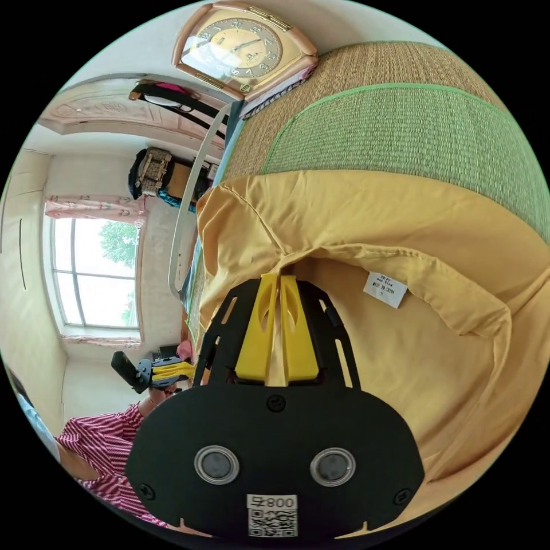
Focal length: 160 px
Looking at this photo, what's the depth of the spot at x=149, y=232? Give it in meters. 2.118 m
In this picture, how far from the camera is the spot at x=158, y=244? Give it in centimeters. 230.0 cm
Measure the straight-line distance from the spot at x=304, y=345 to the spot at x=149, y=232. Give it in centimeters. 306.9 cm
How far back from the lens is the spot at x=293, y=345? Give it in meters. 0.071 m
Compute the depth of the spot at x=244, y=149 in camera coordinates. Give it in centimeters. 41.2 cm
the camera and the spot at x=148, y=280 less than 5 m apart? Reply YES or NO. YES
